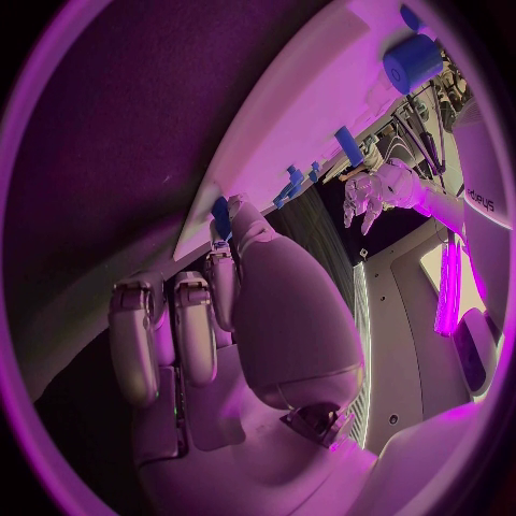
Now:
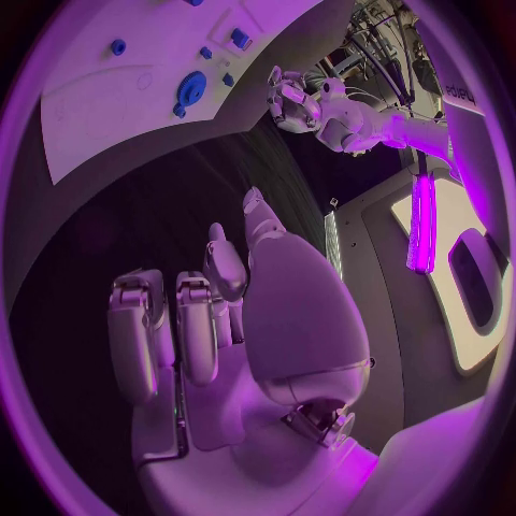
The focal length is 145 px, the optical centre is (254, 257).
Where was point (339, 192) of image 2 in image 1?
[368, 243]
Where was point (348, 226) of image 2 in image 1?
[378, 278]
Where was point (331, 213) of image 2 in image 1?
[360, 263]
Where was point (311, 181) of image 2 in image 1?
[342, 231]
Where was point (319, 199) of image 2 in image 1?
[349, 249]
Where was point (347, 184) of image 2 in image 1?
[377, 235]
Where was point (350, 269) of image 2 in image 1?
[379, 323]
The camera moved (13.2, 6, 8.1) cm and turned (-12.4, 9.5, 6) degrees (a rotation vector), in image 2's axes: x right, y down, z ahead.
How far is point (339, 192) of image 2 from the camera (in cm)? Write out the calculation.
In image 1: (368, 243)
Lens distortion: too large to triangulate
Depth ≈ 244.4 cm
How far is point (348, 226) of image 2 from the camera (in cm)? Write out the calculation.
In image 1: (378, 278)
Lens distortion: too large to triangulate
Depth ≈ 205.6 cm
